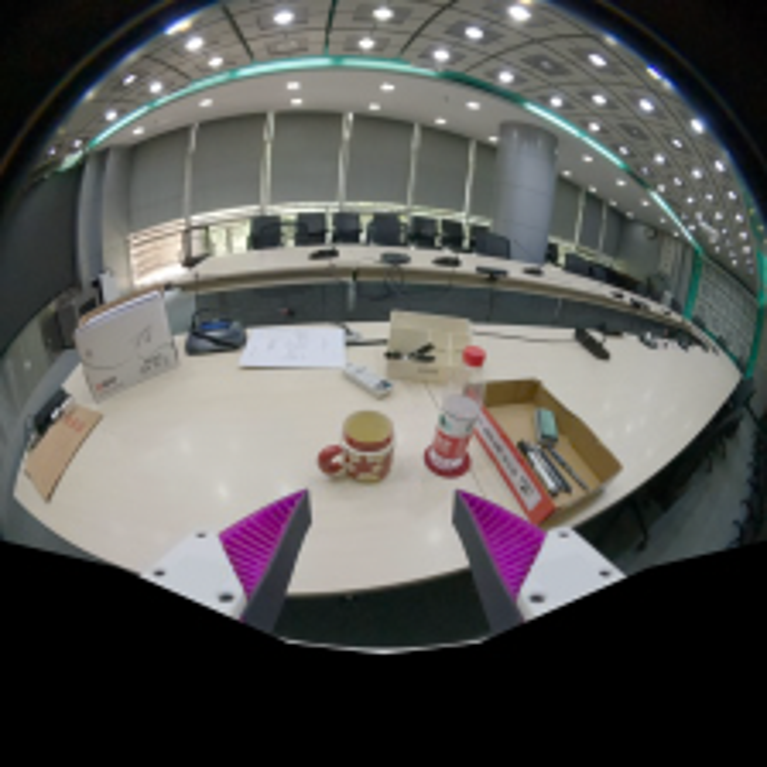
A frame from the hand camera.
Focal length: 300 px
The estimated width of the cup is 10 cm.
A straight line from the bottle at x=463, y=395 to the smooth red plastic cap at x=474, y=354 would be 6 cm long.
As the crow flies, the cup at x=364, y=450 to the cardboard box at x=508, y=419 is 38 cm.
